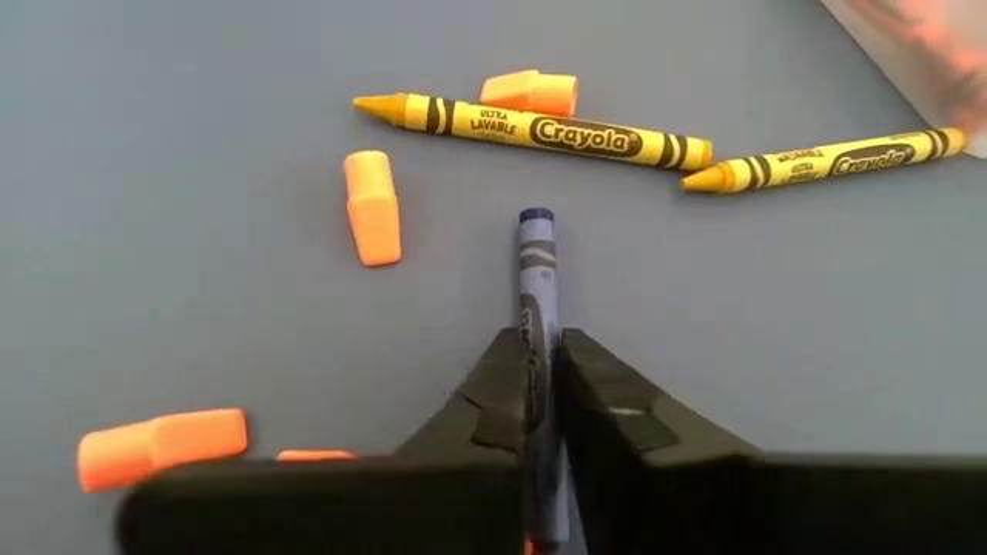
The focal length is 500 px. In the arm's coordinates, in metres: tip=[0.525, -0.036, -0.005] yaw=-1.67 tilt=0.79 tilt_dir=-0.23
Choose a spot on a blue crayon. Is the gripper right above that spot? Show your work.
Blue crayon: pixel (538, 270)
Going straight down, the gripper lands at: (541, 361)
Gap right in the image ≈ -0.003 m
Gap up in the image ≈ 0.017 m
Image right, in the arm's axes = (cos(yaw), sin(yaw)) = (cos(-1.67), sin(-1.67)) = (-0.099, -0.995)
Image up, in the arm's axes = (-sin(yaw), cos(yaw)) = (0.995, -0.099)
Move = gap right × image right + gap up × image up = -0.003 × (-0.099, -0.995) + 0.017 × (0.995, -0.099) = (0.017, 0.001) m
New position = tip + move = (0.525, -0.036) + (0.017, 0.001) = (0.542, -0.035) m
Length of the move = √(0.017² + 0.001²) = 0.017 m
Lined up (within 0.02 m)? 0.017 < 0.02, so yes
